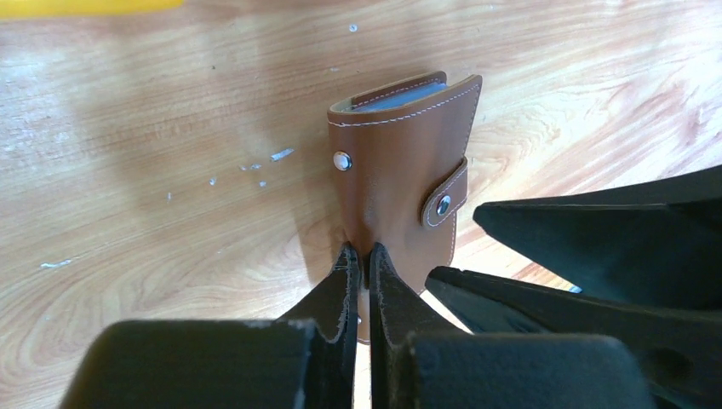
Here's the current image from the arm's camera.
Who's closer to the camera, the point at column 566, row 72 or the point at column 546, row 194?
point at column 566, row 72

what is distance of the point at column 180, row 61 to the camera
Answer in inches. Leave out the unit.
4

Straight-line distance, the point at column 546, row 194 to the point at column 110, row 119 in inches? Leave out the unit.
10

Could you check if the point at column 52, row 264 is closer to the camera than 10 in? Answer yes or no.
Yes

